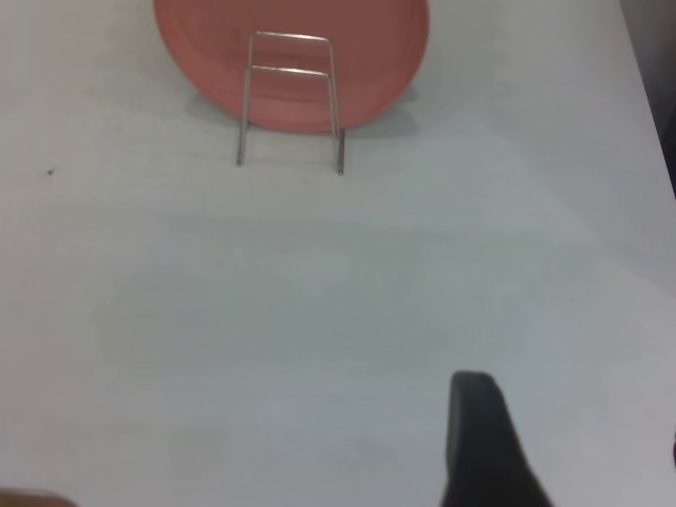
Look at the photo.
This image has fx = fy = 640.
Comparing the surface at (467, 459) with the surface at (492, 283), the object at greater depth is the surface at (492, 283).
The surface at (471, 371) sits 45 cm from the camera.
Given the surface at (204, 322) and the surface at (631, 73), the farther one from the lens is the surface at (631, 73).
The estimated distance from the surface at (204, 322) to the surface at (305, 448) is 11 cm.
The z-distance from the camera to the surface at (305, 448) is 42 cm.
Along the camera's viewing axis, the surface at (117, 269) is 48 cm out.
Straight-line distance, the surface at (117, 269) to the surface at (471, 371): 27 cm.
